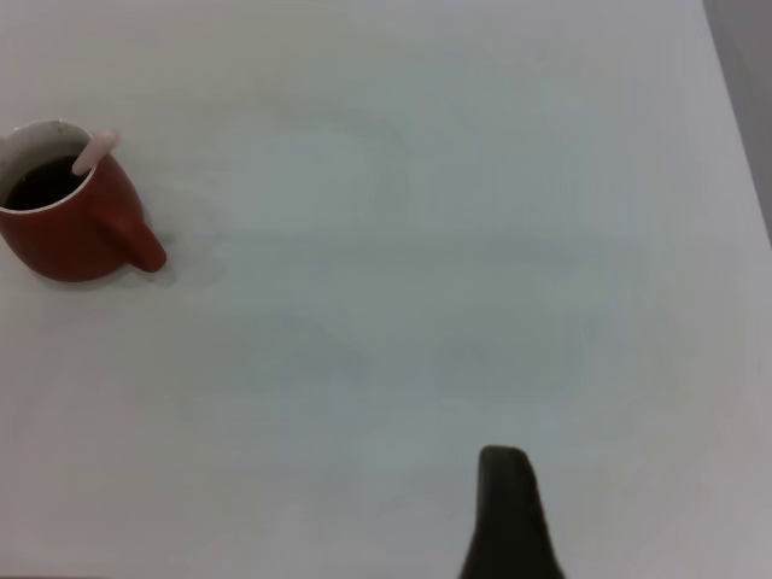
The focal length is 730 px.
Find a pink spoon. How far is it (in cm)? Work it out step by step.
Pixel: (93, 152)
Endpoints: (76, 174), (113, 130)
Size in pixels = sqrt((113 - 76)^2 + (174 - 130)^2) = 57 px
Physical size ≈ 4.3 cm
Distance from the camera = focal length * physical size / size in pixels = 730 * 4.3 / 57 = 55.1 cm
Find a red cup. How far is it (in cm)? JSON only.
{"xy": [66, 218], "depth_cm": 49.9}
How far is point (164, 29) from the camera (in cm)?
69.5
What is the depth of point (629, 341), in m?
0.53
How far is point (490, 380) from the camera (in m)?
0.52
